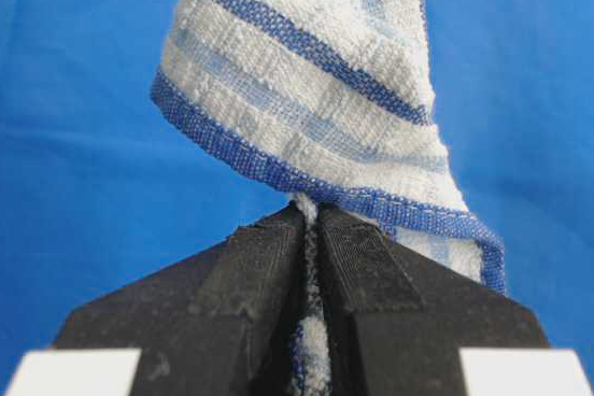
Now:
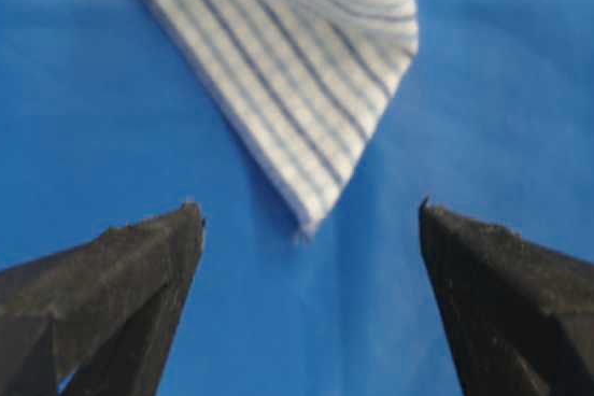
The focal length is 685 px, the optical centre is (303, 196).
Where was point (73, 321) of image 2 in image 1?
on the gripper
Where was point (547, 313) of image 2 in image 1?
on the gripper
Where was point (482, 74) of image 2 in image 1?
[506, 215]
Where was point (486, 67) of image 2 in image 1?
[510, 208]
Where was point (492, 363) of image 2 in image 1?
on the gripper
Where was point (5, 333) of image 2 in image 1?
on the gripper
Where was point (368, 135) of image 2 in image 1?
hidden
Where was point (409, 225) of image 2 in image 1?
hidden
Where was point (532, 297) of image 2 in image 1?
on the gripper
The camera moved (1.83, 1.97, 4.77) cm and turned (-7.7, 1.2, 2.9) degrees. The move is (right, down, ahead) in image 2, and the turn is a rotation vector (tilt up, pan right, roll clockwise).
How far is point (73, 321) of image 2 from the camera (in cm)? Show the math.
In image 1: it moves with the camera, so can't triangulate
Depth ≈ 9.6 cm
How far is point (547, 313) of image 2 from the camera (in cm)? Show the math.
In image 1: it moves with the camera, so can't triangulate
Depth ≈ 9.3 cm
